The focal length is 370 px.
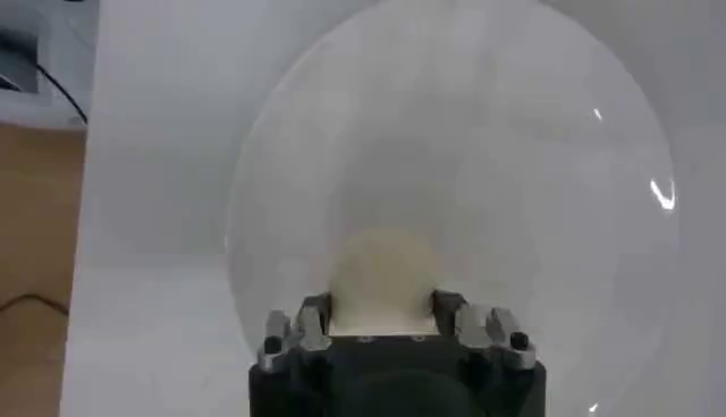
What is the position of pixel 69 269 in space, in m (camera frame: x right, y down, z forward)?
(-0.708, 0.132, 0.874)

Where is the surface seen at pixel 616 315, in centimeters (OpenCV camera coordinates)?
(18.9, 7.7, 27.6)

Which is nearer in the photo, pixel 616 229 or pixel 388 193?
pixel 388 193

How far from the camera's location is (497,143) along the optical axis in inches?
10.02

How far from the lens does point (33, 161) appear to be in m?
0.847

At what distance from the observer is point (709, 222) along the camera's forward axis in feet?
0.977

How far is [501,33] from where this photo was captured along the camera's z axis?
0.772 feet

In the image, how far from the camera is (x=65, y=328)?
2.888 feet

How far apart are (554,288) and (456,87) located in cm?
16.1

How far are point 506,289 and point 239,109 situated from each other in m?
0.218

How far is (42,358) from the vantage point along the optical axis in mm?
875

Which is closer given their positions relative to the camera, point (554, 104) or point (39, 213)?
point (554, 104)

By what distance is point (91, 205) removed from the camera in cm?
21.7

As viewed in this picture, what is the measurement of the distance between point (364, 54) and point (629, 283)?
253 mm

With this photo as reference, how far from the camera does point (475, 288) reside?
0.851ft

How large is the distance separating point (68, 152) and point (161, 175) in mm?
863

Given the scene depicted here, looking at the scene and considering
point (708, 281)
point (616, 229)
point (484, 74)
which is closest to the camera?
point (484, 74)

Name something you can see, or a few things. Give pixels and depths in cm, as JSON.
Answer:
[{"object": "baozi", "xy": [382, 273], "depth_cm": 19.2}]
